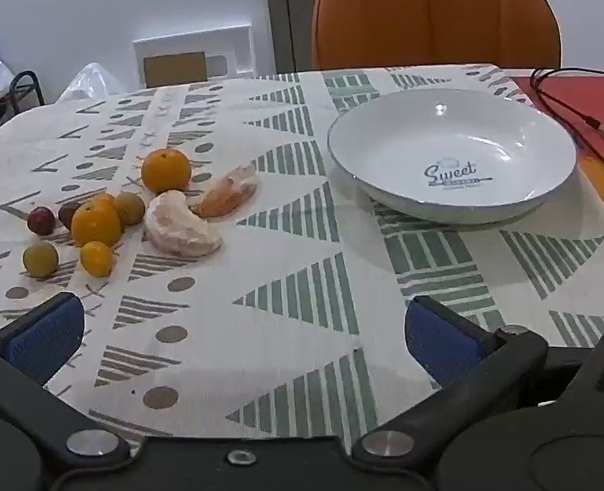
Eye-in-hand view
Give a pixel on the orange chair, and its distance along the optical axis in mm.
column 433, row 6, 830mm
Depth reading at the empty white plate @ column 451, row 154? Measure in mm. Reply in plain English.
Along the camera's viewing axis, the empty white plate @ column 451, row 154 is 423mm out.
distance camera the red plum @ column 40, row 220
Measure in mm. Reply in plain English.
From the viewpoint of this photo, the red plum @ column 40, row 220 is 373mm away.
Give the pixel coordinates of a green plum.
column 40, row 259
